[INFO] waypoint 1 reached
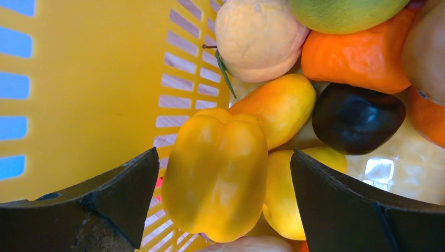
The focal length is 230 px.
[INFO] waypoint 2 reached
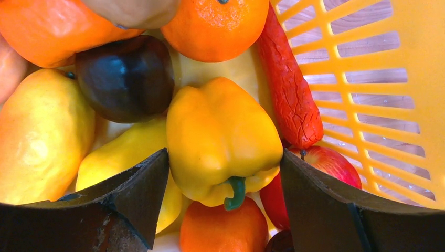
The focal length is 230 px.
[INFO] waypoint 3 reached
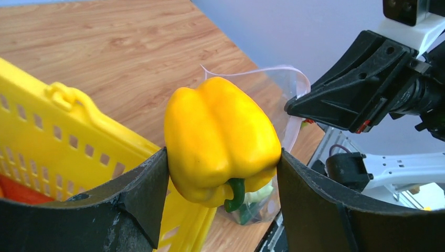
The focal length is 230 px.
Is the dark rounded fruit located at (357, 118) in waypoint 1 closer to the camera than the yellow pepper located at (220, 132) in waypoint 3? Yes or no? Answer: No.
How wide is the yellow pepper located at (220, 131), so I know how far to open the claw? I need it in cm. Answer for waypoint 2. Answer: 6.6 centimetres.
